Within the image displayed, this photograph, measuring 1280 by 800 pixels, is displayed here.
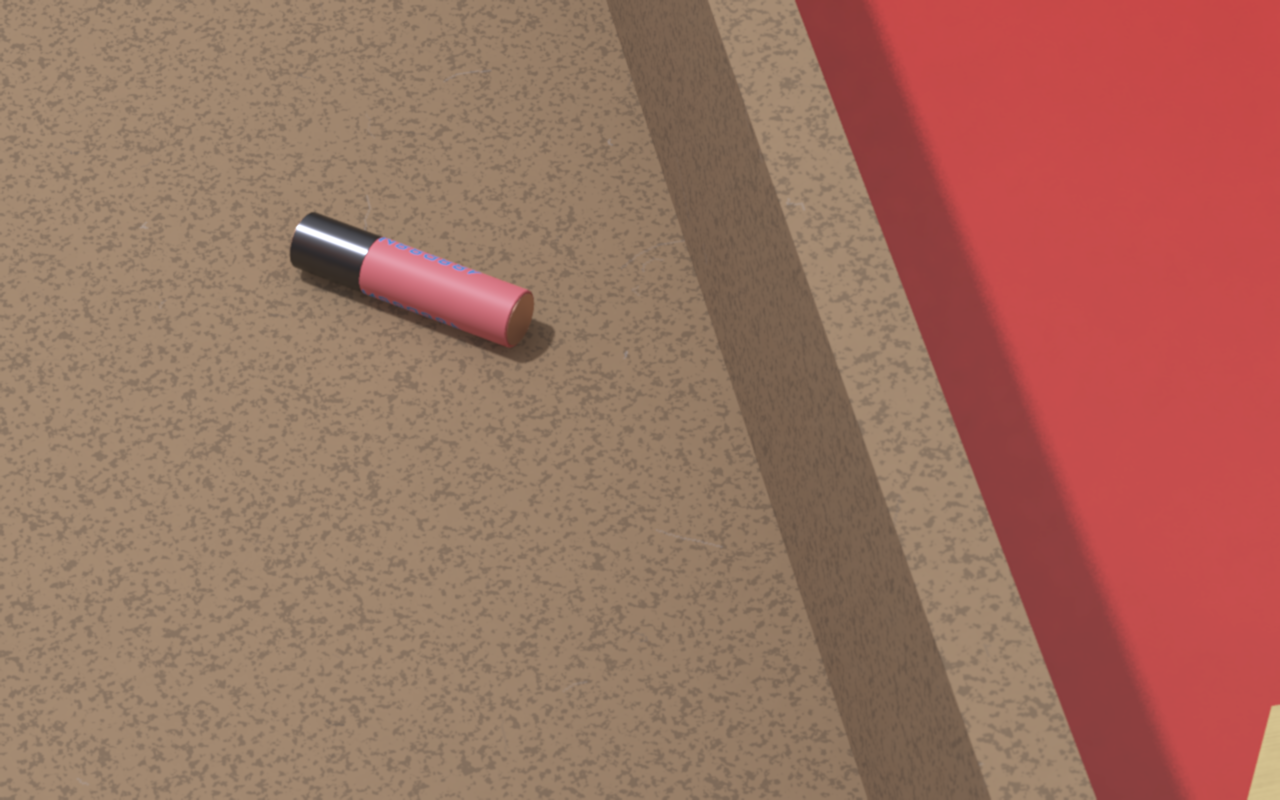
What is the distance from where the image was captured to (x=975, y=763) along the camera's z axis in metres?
0.543

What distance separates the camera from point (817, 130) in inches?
24.78

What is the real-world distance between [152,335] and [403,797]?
0.373 ft

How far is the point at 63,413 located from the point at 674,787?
0.436ft

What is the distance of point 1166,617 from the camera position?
65.7cm

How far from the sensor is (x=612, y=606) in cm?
65.7

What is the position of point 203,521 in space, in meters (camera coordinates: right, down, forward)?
(-0.073, 0.020, 0.671)

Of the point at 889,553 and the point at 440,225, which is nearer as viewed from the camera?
the point at 889,553

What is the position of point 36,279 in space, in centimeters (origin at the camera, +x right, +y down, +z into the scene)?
(-10.7, -2.1, 71.2)

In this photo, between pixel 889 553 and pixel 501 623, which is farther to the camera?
pixel 501 623

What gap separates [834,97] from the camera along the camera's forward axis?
29.41 inches

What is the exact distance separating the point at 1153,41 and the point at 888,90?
52 mm

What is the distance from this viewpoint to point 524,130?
73.8cm

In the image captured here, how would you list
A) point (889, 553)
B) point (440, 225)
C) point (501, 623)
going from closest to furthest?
1. point (889, 553)
2. point (501, 623)
3. point (440, 225)

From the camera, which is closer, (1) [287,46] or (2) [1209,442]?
(2) [1209,442]

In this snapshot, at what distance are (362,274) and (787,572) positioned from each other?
0.097 m

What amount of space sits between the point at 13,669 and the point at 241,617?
0.038m

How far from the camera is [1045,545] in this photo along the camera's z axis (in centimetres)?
66.9

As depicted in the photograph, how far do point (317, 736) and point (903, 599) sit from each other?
113 mm

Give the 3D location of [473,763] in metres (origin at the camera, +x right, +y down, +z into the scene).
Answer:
(-0.026, 0.057, 0.635)

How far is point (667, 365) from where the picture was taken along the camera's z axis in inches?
27.37

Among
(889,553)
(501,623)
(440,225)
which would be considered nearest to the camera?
(889,553)

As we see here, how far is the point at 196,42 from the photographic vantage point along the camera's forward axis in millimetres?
756
